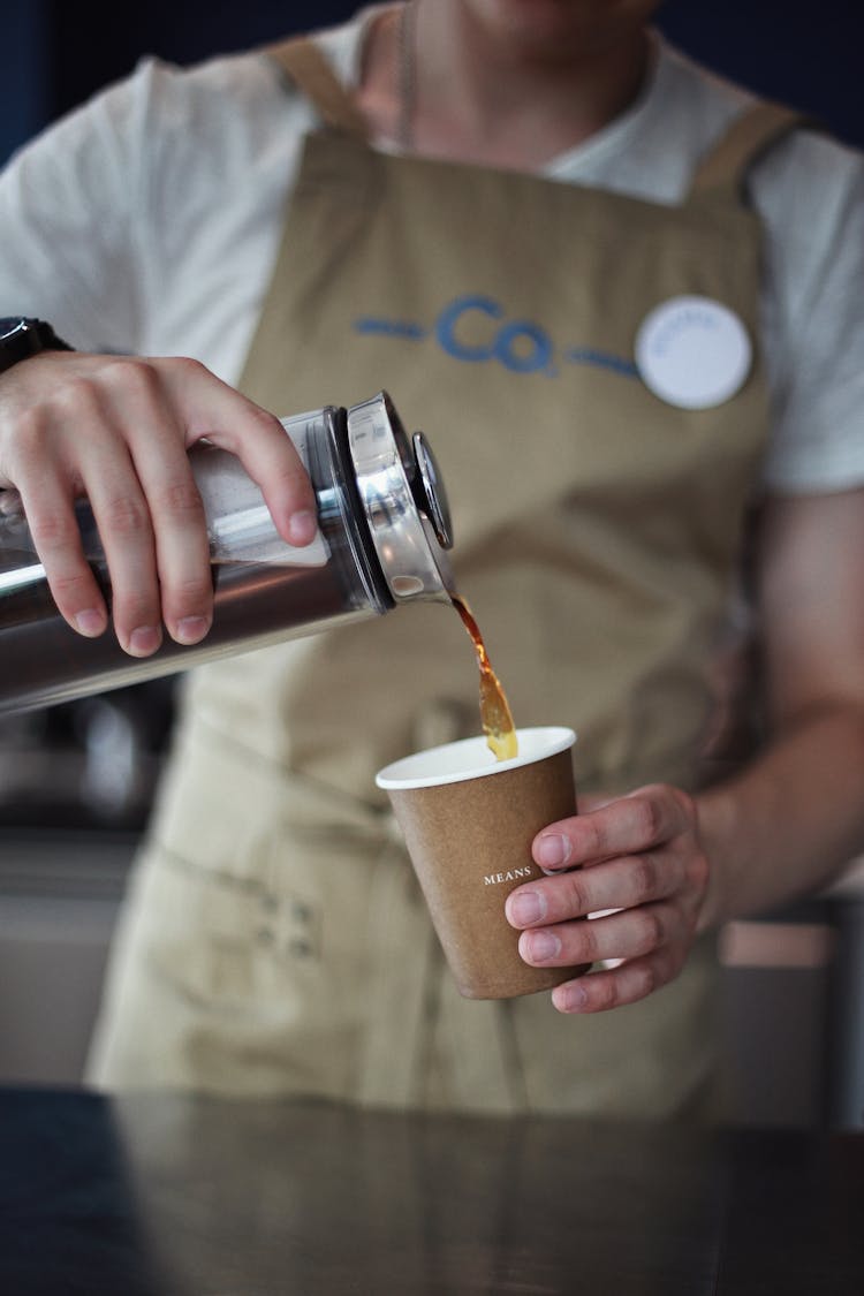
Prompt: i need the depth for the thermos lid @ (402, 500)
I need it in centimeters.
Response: 79.3 cm

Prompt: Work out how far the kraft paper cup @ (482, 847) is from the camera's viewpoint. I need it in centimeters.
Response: 82.4 cm

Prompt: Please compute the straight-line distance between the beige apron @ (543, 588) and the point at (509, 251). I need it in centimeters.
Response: 17.9 cm

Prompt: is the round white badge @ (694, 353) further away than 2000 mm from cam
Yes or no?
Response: No

